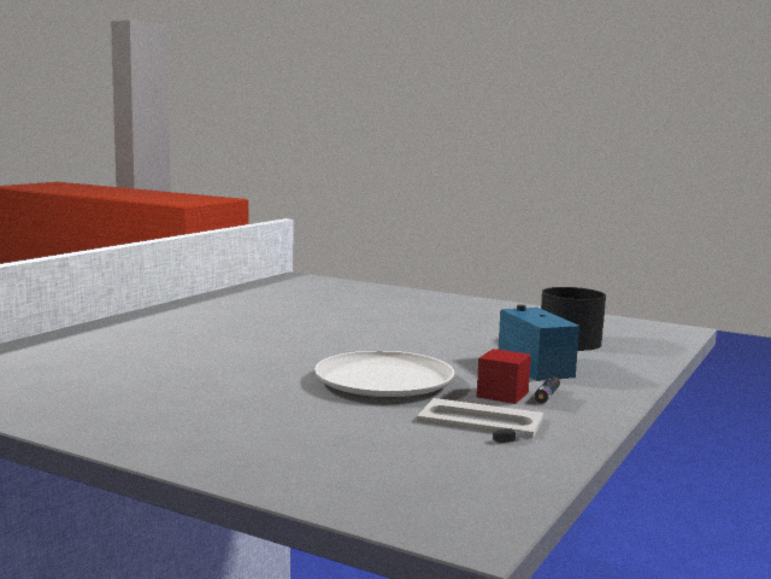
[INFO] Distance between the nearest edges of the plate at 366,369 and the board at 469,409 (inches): 0.6 inches
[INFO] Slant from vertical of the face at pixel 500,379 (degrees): 0°
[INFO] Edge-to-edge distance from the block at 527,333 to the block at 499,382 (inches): 2.2 inches
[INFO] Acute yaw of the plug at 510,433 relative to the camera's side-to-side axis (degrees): 21°
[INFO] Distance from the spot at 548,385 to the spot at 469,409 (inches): 5.1 inches
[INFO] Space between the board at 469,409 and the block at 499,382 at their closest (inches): 1.6 inches
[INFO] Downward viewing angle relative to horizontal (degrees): 11°
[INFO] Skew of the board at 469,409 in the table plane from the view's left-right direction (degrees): 19°
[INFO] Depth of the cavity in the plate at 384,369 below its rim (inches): 0.6 inches
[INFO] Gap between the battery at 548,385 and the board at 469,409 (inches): 2.2 inches
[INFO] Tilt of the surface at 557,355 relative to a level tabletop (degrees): 90°
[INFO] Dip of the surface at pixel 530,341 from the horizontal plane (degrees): 90°
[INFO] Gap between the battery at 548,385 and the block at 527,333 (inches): 1.2 inches
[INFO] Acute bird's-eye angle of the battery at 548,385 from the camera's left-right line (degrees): 66°
